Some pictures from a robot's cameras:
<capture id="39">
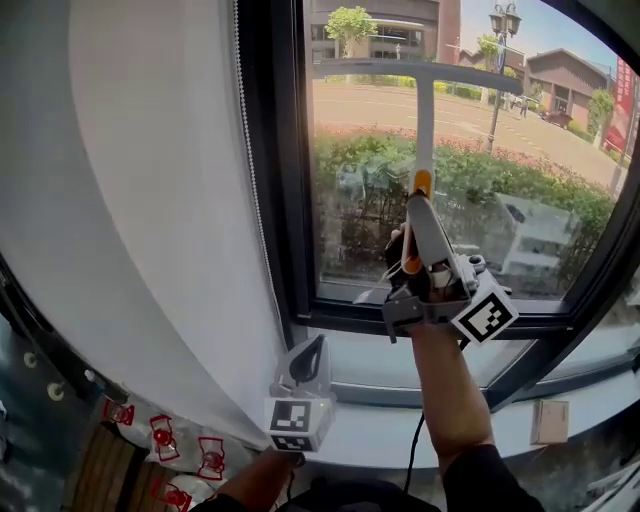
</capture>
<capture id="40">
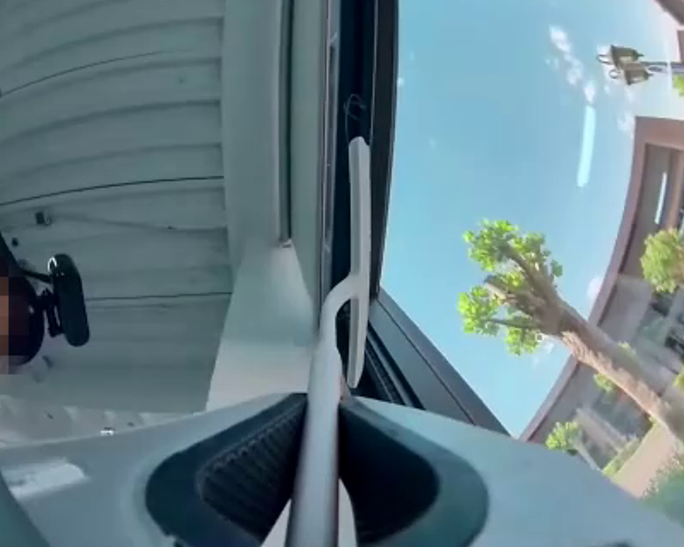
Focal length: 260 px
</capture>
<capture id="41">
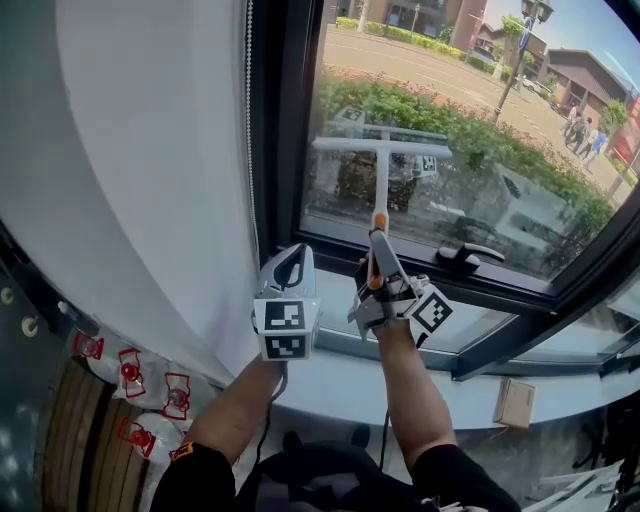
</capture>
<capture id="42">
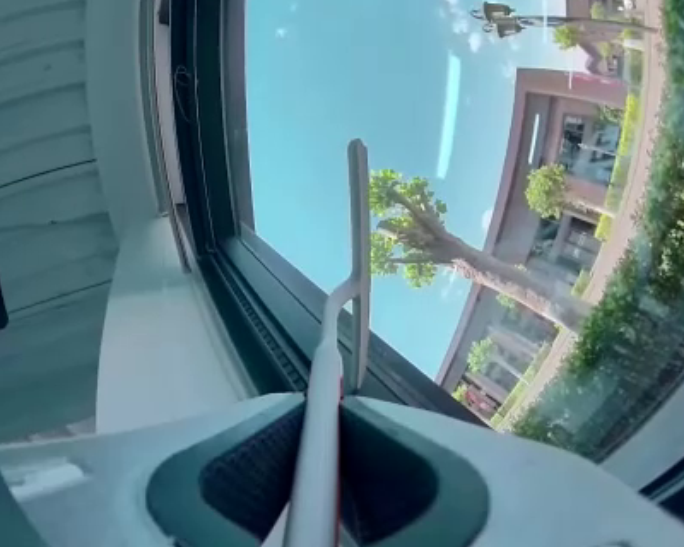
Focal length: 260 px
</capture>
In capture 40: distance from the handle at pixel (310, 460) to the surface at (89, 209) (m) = 1.788
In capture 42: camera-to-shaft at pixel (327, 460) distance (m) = 0.080
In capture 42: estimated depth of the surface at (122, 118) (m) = 0.799
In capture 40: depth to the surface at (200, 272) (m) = 1.408
